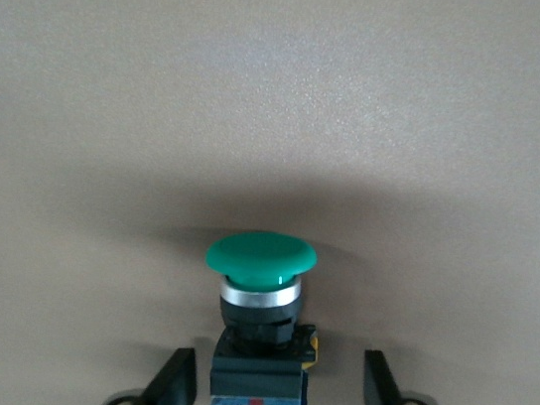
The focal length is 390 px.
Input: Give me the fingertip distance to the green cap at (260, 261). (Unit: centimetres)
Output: 6.0 centimetres away.
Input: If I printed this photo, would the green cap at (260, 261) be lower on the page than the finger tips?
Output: No.
